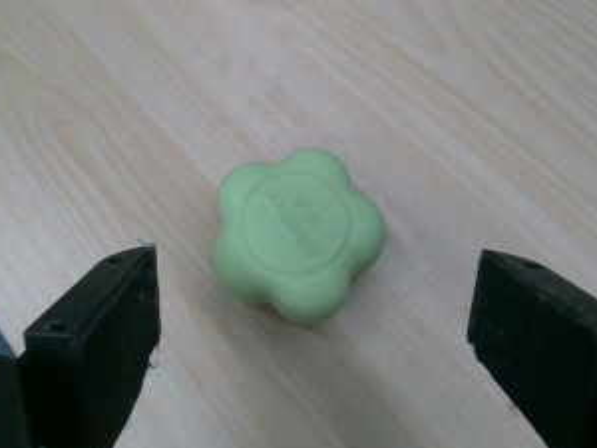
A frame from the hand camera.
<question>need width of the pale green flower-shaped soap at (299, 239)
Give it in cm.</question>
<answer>6.0</answer>
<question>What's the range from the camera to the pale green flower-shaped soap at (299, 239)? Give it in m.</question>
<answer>0.151</answer>
